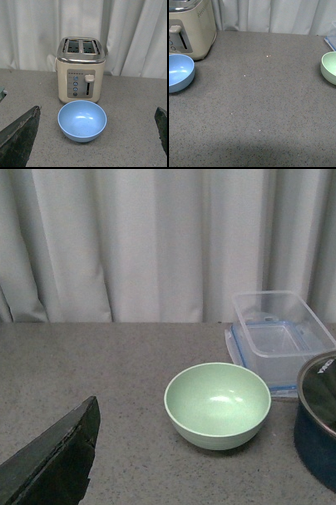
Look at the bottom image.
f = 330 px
**Question:** Tool tip moves 0.1 meters along its heading. Still short of the green bowl at <218, 405> afterwards? Format: JSON
**Answer:** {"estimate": true}

**Question:** wrist cam says up or down from the tool axis for the green bowl at <218, 405>? Format: JSON
**Answer:** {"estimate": "down"}

